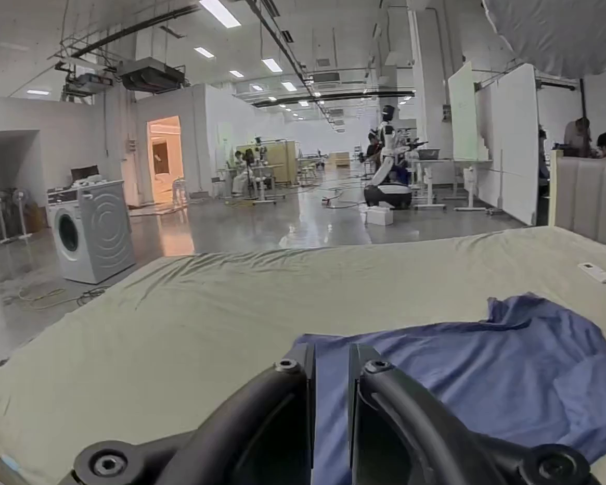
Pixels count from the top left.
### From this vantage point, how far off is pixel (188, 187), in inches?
It's roughly 275.9 in from the lens.

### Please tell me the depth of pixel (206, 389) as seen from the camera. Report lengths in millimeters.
Approximately 494 mm.

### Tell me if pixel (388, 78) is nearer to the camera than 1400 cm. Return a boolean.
true

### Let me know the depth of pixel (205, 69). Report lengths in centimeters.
Looks like 681.3 cm.

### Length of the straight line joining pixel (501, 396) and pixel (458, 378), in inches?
Somewhere around 3.4 in.

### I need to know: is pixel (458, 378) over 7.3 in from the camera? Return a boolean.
true

